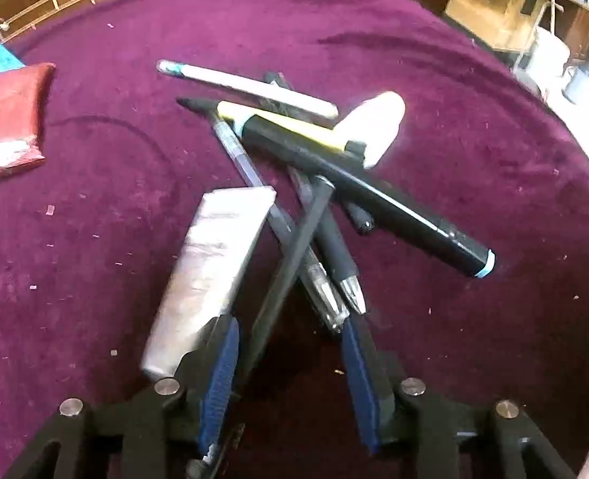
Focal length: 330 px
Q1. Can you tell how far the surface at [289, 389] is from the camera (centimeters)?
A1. 12.2

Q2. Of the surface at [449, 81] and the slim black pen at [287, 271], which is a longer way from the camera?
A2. surface at [449, 81]

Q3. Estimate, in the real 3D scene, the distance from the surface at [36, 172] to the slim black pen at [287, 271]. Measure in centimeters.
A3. 19.2

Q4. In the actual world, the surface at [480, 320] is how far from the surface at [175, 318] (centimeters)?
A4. 13.7

